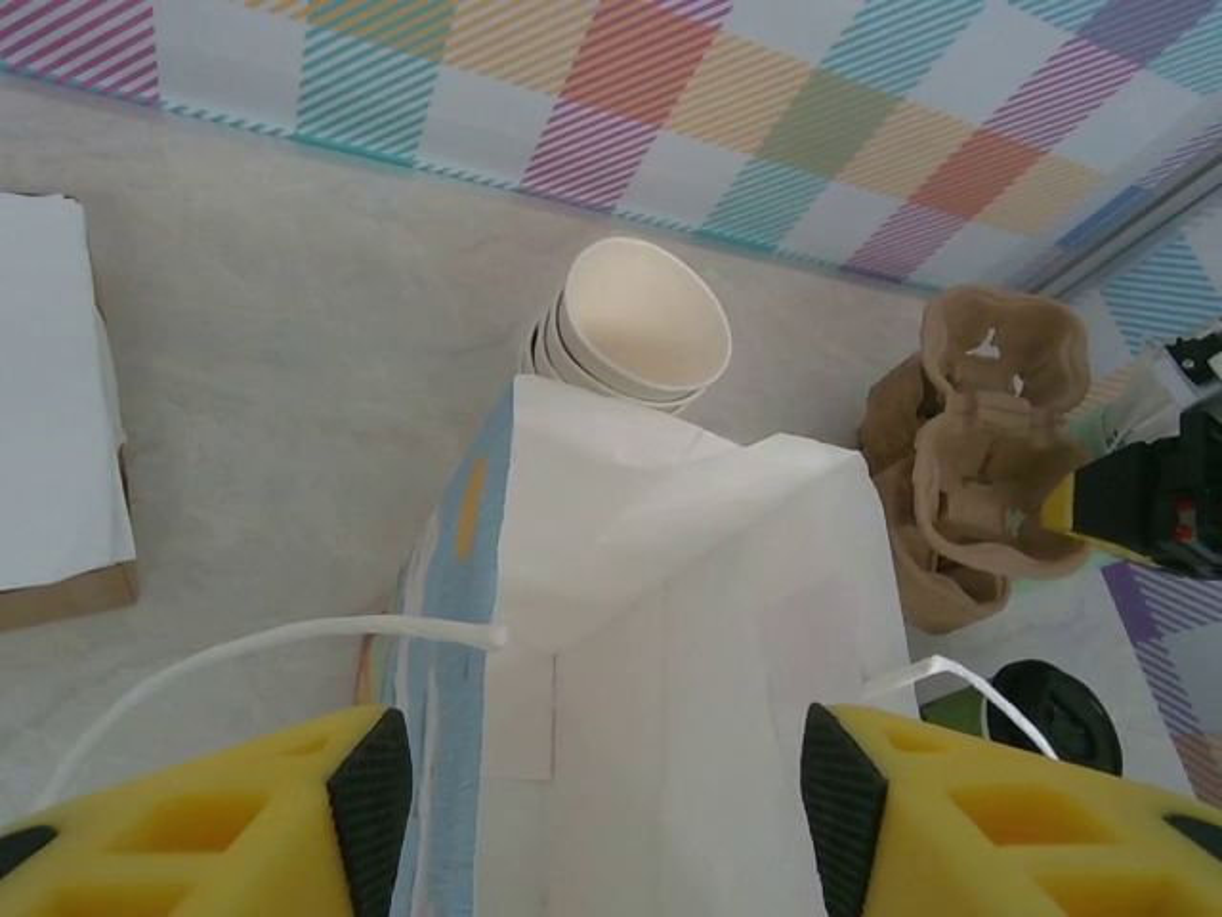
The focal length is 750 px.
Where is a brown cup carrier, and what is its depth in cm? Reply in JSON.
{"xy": [965, 447], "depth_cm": 48.4}
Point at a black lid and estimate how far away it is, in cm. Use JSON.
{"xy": [1062, 707], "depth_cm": 42.6}
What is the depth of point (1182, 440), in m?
0.36
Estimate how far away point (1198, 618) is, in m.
0.69
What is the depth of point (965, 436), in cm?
48.0
